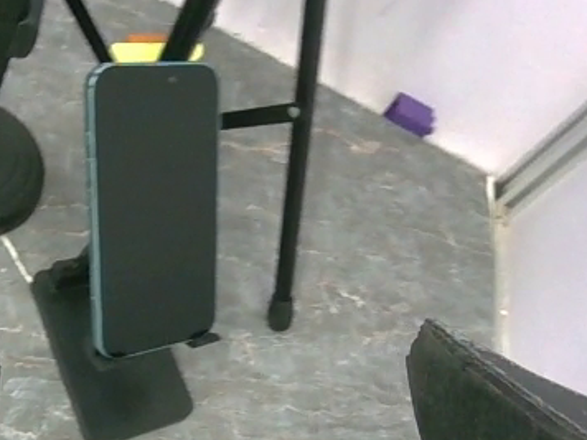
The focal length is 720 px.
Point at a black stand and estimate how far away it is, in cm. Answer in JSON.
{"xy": [129, 394], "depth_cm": 42.4}
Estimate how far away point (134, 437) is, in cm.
41.4
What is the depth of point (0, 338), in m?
0.416
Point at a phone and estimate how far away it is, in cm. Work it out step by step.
Pixel: (154, 101)
Edges: (153, 63), (153, 350)
Apparent span = 350 - 63 = 287 px
Real span ≈ 14.2 cm
Distance = focal length · real span / apparent span = 720 · 14.2 / 287 = 35.6 cm
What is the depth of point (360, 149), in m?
0.642
